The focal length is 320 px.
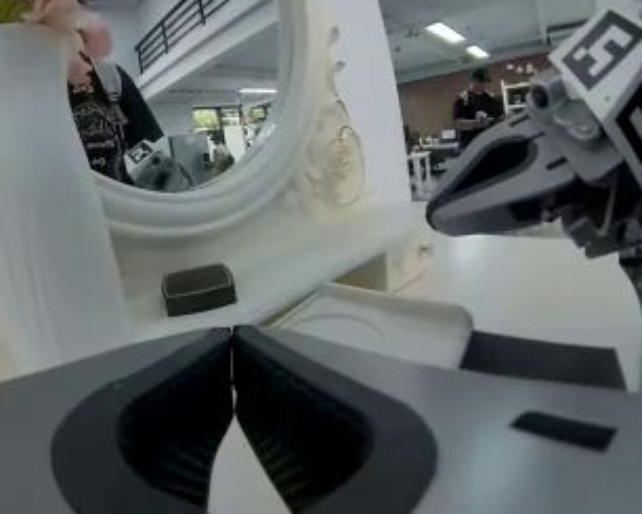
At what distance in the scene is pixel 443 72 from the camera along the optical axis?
13.189 ft

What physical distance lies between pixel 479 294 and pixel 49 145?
1.628ft

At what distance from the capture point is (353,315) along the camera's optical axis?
10.98 inches

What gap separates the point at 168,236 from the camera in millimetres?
289

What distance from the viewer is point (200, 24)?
278.3cm

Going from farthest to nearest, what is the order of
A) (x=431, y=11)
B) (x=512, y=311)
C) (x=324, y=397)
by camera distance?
(x=431, y=11) → (x=512, y=311) → (x=324, y=397)

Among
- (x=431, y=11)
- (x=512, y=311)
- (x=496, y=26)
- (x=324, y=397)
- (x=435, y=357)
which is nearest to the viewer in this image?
(x=324, y=397)

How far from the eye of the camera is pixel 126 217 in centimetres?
24.9

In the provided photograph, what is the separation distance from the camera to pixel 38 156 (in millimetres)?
131

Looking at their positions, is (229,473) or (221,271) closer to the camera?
(229,473)

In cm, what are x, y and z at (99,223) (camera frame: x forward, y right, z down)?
(18.3, -15.1, -1.8)

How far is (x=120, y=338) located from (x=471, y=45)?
525.7 cm

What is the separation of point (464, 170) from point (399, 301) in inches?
4.66

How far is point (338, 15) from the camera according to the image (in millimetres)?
485

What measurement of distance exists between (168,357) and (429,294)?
0.420 m

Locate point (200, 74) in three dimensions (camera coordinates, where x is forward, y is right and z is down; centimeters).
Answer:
(313.3, -136.7, -216.2)

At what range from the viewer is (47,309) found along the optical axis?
14.6 centimetres

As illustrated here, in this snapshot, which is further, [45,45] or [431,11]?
[431,11]

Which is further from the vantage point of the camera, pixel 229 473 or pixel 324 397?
pixel 229 473

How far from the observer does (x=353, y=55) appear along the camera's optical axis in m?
0.538

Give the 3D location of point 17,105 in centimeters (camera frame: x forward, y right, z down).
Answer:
(11.4, -17.3, -8.2)

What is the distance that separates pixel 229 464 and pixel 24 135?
0.217m

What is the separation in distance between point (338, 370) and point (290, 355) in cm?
1.5
